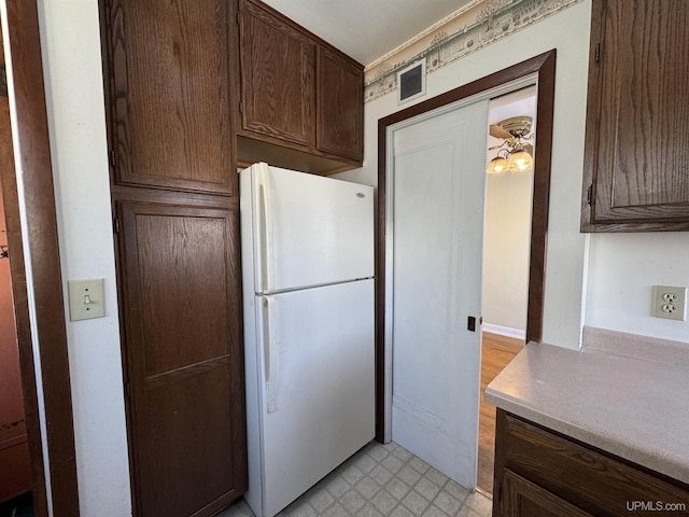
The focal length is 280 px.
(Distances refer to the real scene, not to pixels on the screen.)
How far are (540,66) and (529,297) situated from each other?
99 centimetres

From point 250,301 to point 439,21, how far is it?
1738 mm

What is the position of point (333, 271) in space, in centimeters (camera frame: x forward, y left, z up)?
(155, 6, -7)

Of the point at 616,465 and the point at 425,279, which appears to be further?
the point at 425,279

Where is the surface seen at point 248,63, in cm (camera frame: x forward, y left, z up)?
(134, 46, 93)

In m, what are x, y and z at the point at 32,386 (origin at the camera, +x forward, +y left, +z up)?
(0.93, 1.03, -0.42)

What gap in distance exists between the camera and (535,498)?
0.81 metres

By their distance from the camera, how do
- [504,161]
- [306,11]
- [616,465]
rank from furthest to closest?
1. [504,161]
2. [306,11]
3. [616,465]

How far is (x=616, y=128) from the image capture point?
3.04ft

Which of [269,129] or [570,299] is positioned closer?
[570,299]

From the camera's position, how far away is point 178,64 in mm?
1147

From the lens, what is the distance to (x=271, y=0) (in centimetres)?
134

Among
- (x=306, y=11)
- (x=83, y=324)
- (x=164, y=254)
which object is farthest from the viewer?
(x=306, y=11)

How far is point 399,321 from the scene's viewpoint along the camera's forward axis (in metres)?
1.86

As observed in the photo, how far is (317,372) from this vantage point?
1.50m

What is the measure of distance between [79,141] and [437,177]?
157 cm

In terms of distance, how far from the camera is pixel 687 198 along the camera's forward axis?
0.82 meters

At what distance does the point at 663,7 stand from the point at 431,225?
1.08 metres

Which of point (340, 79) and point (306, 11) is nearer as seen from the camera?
point (306, 11)

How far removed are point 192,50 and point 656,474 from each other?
78.4 inches

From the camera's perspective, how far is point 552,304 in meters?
1.21

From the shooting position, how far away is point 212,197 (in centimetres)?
127

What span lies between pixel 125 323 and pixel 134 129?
73cm
